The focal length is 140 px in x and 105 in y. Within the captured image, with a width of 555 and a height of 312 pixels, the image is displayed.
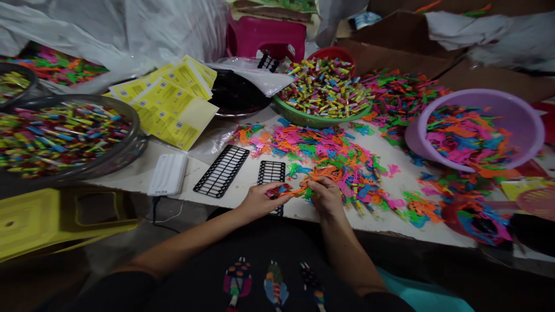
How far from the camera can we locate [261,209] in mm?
241

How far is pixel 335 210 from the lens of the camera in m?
0.27

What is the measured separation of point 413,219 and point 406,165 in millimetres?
245

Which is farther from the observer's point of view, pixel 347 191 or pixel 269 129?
pixel 269 129

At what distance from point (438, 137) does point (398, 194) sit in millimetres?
263

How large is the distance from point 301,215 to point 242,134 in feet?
1.23

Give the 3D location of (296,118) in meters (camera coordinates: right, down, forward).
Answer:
(0.084, -0.166, 0.454)

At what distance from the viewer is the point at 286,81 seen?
389mm

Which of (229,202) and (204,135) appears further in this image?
(204,135)

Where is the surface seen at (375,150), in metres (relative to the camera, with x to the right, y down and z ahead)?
(0.417, -0.030, 0.548)

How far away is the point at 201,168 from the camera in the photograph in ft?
1.35

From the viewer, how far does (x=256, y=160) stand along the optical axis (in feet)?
1.49

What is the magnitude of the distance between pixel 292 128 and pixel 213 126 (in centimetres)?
29.3

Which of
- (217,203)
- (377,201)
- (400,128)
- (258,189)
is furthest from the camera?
(400,128)

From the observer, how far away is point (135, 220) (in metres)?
0.78

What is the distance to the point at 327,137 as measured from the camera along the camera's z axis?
489 mm

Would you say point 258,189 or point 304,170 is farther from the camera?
point 304,170

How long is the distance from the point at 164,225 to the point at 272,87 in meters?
1.08

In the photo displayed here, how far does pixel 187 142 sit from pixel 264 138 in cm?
24.6

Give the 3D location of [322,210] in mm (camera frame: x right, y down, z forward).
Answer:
(106, 148, 285)

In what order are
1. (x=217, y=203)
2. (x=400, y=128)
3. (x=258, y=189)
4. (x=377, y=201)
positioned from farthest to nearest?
(x=400, y=128)
(x=377, y=201)
(x=217, y=203)
(x=258, y=189)

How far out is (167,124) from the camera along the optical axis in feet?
1.36

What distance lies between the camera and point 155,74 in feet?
1.41
